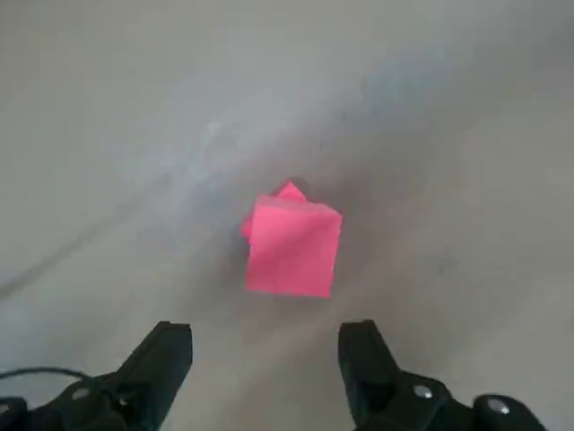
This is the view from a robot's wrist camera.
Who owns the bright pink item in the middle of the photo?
Can't tell from the photo.
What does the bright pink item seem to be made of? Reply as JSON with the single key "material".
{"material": "paper"}
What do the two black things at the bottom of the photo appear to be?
They appear to be the fingers of a gripper.
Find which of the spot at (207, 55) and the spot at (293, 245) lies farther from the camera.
the spot at (207, 55)
